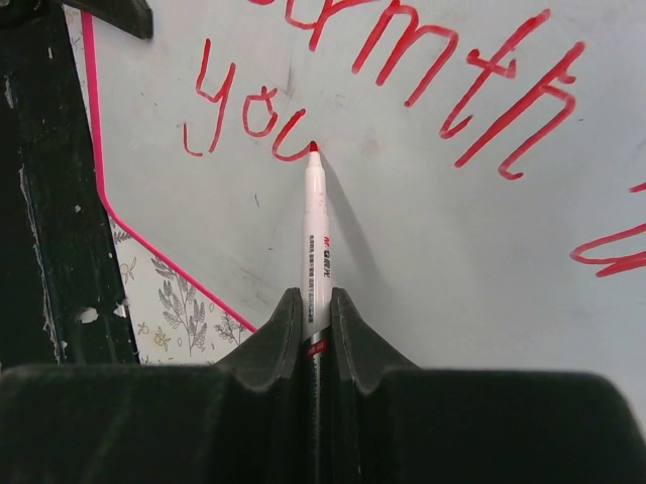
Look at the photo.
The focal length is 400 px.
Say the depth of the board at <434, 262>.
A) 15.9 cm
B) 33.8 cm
A)
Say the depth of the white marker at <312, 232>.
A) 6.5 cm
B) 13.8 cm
B)
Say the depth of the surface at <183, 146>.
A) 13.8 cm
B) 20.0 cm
B)
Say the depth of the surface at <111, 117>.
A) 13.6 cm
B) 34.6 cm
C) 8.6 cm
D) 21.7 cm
D)
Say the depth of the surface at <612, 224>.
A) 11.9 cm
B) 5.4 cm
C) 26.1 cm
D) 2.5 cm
A)
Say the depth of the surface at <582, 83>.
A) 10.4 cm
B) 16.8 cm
A)
